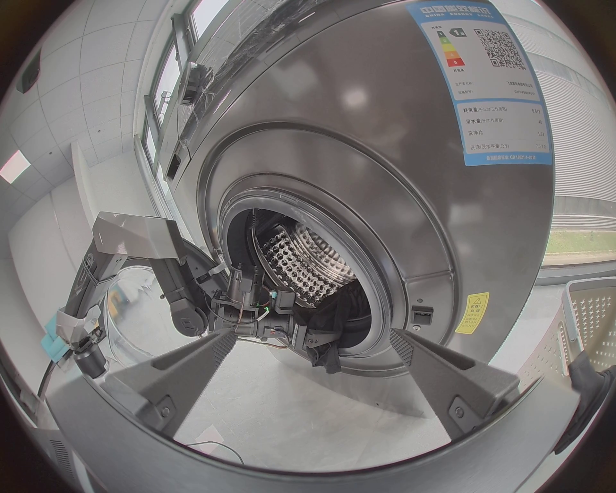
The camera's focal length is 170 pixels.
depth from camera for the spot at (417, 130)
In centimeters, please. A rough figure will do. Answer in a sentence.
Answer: Along the camera's viewing axis, the spot at (417, 130) is 7 cm out.
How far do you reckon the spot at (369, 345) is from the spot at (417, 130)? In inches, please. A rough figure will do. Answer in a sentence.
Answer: The 3D distance between the spot at (369, 345) and the spot at (417, 130) comes to 10 in.
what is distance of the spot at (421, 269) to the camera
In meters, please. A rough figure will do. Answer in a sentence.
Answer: The camera is separated from the spot at (421, 269) by 0.12 m.
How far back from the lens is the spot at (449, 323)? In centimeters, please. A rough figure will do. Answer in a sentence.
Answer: The camera sees the spot at (449, 323) at a depth of 12 cm.
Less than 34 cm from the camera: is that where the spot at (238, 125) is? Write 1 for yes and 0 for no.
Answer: 1
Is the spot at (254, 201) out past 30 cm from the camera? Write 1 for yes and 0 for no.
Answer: 0
